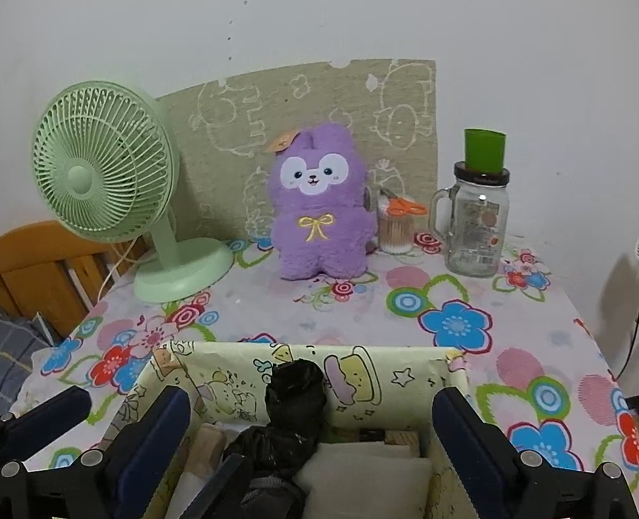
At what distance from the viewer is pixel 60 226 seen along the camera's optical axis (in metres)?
0.554

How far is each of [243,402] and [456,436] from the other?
0.540 feet

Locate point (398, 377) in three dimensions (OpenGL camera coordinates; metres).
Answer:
(0.047, -0.068, -0.176)

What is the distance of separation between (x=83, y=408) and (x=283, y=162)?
0.379 metres

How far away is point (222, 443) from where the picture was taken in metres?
0.182

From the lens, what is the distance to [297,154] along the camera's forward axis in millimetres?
428

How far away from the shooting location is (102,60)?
0.406m

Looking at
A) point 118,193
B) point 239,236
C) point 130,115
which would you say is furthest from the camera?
point 239,236

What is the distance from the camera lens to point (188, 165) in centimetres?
51.3

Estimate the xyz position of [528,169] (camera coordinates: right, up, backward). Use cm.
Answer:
(34.3, 16.0, -44.3)

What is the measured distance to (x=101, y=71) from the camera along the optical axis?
417mm

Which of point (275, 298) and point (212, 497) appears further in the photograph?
point (275, 298)

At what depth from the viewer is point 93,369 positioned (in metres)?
0.311

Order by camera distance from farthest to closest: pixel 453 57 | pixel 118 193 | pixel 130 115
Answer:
pixel 453 57
pixel 118 193
pixel 130 115

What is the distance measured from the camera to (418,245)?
0.478m

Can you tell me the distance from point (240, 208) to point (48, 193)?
1.050 ft

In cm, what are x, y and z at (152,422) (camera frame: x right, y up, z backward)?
(-5.0, -4.7, -7.7)

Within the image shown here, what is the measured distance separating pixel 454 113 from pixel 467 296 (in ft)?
0.904

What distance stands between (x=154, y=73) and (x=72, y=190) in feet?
0.891

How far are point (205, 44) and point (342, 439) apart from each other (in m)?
0.544

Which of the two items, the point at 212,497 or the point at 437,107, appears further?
the point at 437,107

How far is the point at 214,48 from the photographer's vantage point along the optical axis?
0.409 m

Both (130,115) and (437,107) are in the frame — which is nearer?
(130,115)
